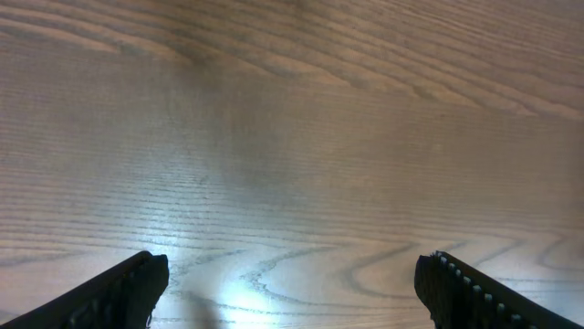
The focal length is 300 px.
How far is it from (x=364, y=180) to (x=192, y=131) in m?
0.193

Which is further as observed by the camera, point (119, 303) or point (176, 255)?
point (176, 255)

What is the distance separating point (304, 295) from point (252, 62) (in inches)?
10.34

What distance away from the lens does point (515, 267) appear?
1.444 ft

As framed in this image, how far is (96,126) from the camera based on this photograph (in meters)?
0.256

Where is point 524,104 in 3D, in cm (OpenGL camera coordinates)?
(30.7, 8.1, -39.2)

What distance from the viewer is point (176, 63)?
0.266m

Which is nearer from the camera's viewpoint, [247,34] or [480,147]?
[247,34]

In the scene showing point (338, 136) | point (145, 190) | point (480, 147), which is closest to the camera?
point (145, 190)

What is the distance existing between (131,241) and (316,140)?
20.7cm

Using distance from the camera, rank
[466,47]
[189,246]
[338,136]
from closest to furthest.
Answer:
[189,246]
[338,136]
[466,47]

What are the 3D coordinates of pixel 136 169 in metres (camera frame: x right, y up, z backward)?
(-0.145, -0.004, -0.271)

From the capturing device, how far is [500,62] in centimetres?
36.9

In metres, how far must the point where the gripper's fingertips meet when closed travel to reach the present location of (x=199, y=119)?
0.218

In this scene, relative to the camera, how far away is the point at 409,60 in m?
0.332

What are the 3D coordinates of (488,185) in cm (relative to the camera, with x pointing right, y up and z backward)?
(26.3, -2.8, -39.8)

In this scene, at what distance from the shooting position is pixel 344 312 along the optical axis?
1.198ft

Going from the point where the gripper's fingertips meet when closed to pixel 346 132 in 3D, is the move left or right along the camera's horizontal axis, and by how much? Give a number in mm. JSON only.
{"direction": "right", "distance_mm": 58}

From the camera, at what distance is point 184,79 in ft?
0.887

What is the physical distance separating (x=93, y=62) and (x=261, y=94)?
0.145 meters

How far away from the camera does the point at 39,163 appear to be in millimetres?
249

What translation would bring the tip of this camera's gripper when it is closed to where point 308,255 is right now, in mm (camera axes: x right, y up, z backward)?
(17, -69, -242)

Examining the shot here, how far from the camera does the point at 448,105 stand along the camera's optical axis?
35.7 cm

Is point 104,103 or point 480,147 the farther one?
point 480,147

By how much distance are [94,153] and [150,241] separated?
0.095 metres

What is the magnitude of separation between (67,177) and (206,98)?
139mm

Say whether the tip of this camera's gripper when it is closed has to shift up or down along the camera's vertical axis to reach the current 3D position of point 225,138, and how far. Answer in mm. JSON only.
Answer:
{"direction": "up", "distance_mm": 60}
